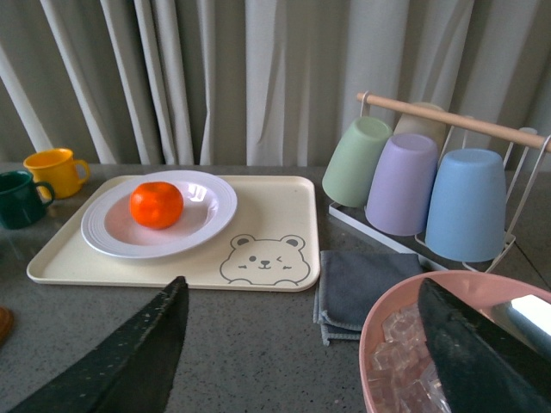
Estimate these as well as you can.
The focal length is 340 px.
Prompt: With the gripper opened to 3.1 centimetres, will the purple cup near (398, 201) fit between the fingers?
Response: no

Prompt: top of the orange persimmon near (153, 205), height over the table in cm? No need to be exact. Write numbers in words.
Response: seven centimetres

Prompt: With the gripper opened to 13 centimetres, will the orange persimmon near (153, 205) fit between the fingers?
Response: yes

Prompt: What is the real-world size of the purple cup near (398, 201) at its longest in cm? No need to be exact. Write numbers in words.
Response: twelve centimetres

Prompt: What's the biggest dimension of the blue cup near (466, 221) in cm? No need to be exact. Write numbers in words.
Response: twelve centimetres

